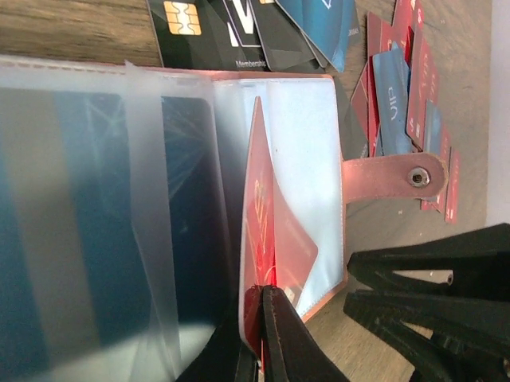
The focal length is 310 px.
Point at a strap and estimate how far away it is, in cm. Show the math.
Position in the image: (390, 174)
Endpoints: (394, 155), (395, 198)
Span in pixels = sqrt((395 - 394)^2 + (198 - 155)^2) = 43 px
Physical span: about 2.0 cm
Depth = focal length * physical span / span in pixels = 310 * 2.0 / 43 = 14.4 cm
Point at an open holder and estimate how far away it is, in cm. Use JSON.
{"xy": [307, 119], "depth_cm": 11.5}
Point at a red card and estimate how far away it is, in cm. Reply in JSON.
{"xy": [259, 200], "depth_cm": 8.5}
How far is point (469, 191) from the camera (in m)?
0.45
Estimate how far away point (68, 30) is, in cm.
6.8
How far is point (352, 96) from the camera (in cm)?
16.8
